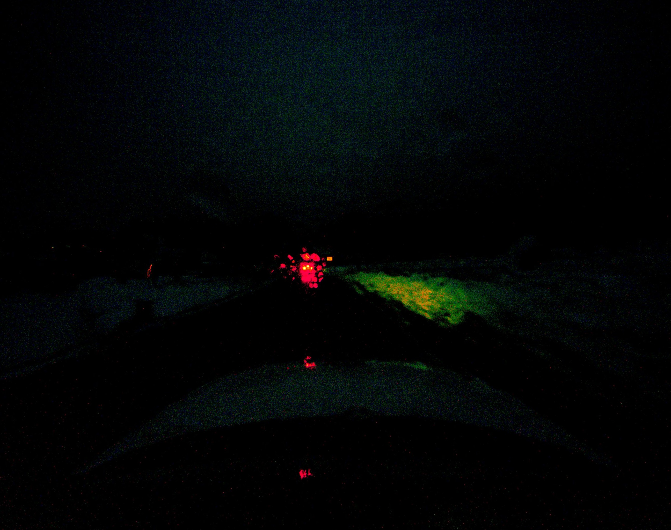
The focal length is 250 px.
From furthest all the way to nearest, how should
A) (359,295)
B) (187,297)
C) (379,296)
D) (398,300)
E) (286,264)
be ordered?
(286,264)
(187,297)
(359,295)
(379,296)
(398,300)

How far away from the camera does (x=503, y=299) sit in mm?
4971

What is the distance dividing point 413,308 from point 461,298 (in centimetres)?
148

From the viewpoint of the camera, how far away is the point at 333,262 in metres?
41.0

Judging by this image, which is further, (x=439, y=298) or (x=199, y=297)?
(x=199, y=297)

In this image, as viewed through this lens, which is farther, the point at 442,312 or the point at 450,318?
the point at 442,312

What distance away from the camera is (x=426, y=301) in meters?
7.21

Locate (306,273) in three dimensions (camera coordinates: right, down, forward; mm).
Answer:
(-5962, 1771, 44202)

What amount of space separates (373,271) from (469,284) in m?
15.1

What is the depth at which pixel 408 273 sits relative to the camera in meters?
12.4

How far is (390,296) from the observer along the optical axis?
9827 mm

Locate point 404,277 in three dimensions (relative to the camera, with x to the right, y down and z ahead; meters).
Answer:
(3.25, 0.70, 12.65)

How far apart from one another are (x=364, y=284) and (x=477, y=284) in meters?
9.75

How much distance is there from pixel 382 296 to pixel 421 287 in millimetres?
2202

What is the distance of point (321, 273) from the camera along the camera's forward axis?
40785 millimetres

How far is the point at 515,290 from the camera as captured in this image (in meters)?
5.18

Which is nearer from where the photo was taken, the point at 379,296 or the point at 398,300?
the point at 398,300

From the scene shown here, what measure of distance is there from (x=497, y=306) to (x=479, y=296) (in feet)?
2.61

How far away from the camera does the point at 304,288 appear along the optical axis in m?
17.2

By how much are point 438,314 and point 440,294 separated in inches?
58.2

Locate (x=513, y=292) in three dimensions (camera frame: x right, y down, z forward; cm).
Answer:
(354, 58, 514)

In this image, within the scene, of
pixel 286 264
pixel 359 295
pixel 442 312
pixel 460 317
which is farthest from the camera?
pixel 286 264

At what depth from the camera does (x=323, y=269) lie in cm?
4141
